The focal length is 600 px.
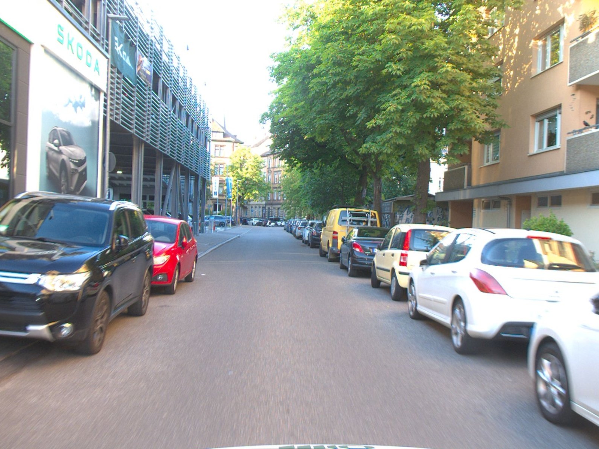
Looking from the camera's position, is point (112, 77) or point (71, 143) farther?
point (112, 77)

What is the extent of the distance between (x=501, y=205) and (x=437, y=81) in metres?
9.71

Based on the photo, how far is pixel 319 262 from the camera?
21.5 meters

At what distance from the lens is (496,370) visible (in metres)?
6.47

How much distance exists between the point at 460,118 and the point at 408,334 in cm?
1056

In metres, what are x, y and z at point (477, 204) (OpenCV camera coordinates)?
(8.42, -0.93, 28.58)

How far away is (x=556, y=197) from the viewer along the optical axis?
20.9 m

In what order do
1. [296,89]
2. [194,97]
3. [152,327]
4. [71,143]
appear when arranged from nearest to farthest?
[152,327], [71,143], [296,89], [194,97]

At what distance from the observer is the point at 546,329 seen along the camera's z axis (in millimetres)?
5100

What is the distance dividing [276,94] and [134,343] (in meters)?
31.4

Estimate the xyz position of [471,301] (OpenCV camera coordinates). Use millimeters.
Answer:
(1992, 848, 7021)

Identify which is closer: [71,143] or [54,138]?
[54,138]

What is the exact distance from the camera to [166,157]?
3603cm

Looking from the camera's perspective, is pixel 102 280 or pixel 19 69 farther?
pixel 19 69

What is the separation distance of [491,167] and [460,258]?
19.8 metres

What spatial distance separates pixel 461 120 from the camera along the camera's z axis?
1740 centimetres

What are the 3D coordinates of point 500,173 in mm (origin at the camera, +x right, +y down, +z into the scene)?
(8458, -2049, 25514)

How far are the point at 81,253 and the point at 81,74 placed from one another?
11.0 meters

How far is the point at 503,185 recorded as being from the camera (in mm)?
23487

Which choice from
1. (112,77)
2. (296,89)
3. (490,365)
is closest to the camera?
(490,365)

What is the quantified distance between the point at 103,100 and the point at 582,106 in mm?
14777

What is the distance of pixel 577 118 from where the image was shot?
19.2 metres

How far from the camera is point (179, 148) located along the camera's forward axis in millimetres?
35981
